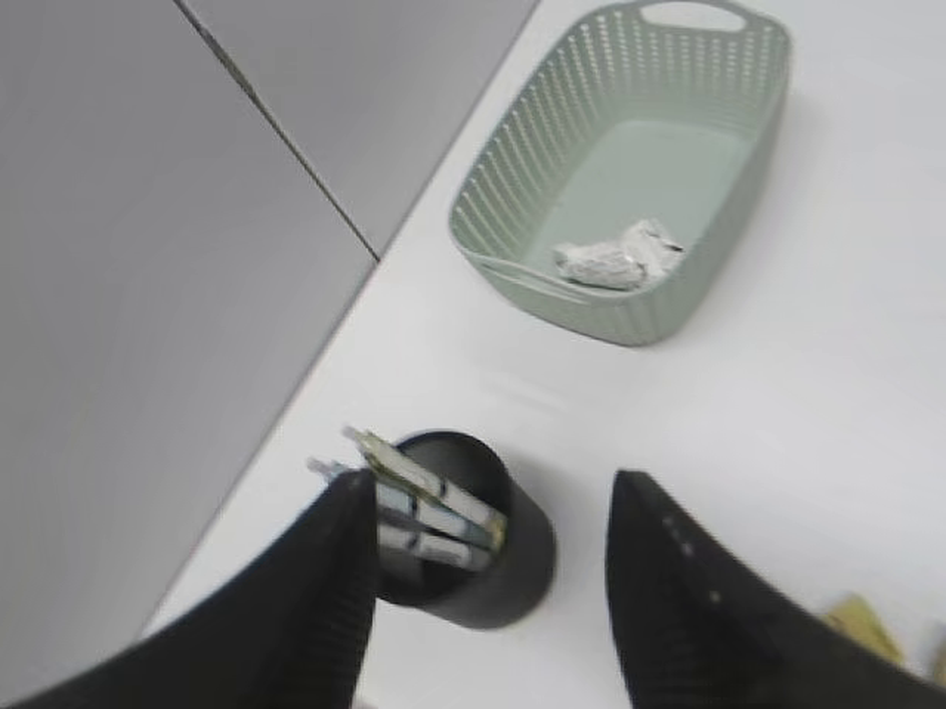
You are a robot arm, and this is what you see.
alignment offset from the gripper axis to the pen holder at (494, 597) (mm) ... right 6; down 164
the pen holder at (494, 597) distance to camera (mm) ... 340
